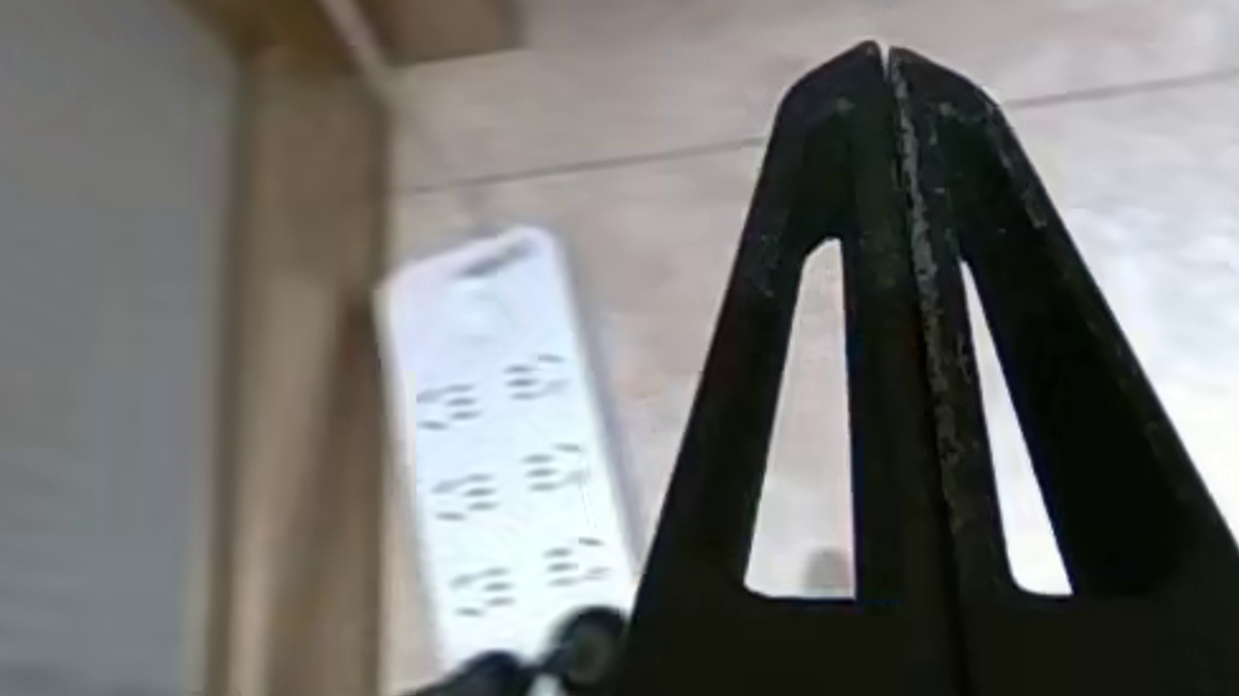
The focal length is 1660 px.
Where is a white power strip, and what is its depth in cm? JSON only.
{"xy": [498, 417], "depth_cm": 73.4}
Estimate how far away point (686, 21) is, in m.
0.814
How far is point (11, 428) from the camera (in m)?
0.520
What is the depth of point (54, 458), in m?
0.540
